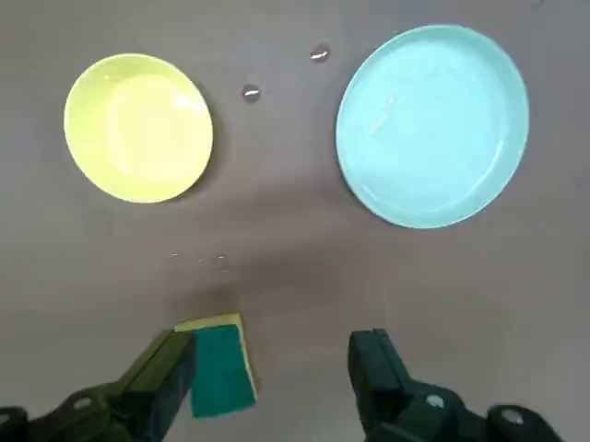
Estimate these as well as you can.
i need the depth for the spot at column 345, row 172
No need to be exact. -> 33 cm, roughly.
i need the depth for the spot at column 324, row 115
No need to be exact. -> 34 cm, roughly.
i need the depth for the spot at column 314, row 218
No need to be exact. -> 36 cm, roughly.
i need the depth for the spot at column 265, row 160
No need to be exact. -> 35 cm, roughly.
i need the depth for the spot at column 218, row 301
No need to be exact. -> 38 cm, roughly.
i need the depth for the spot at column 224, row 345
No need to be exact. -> 36 cm, roughly.
